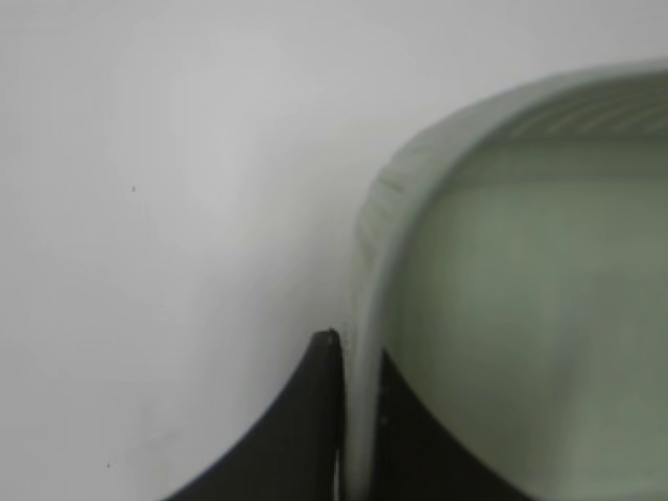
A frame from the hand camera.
the basket at (543, 312) range from camera	18.6 cm
the white table at (158, 209) → the basket at (543, 312) length	18.1 cm
point (509, 263) z-depth	18.4 cm
